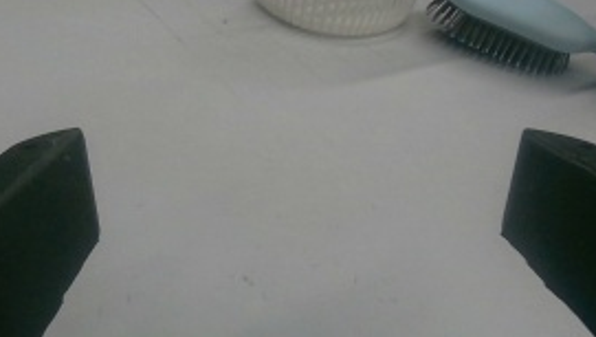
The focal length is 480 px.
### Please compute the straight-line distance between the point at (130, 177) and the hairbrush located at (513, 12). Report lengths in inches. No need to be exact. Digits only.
11

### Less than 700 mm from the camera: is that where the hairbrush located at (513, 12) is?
Yep

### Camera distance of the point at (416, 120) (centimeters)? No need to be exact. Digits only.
28

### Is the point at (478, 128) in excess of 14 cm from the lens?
Yep

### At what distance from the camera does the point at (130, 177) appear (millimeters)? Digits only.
203

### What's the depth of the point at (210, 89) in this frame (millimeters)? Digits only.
265

